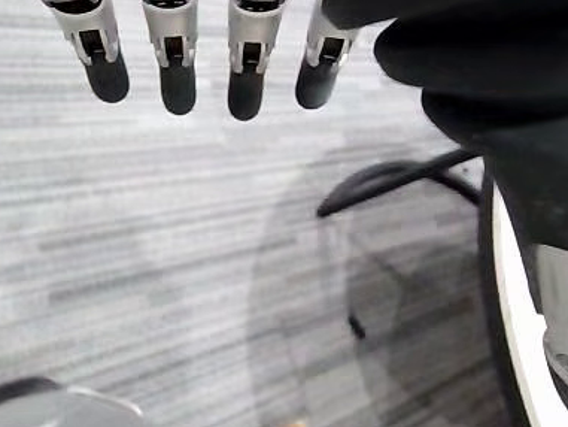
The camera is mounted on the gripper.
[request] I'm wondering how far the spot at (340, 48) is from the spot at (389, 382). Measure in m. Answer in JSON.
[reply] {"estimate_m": 0.707}
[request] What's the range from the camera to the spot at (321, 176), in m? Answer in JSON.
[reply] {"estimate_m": 0.800}
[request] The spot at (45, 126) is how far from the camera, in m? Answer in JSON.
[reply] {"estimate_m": 0.559}
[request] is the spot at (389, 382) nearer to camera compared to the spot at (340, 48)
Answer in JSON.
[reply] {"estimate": false}
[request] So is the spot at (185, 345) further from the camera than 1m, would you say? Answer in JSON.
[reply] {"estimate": false}
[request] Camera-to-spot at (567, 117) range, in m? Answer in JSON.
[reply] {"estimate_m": 0.071}
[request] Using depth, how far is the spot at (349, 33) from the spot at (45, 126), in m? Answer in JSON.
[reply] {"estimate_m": 0.545}
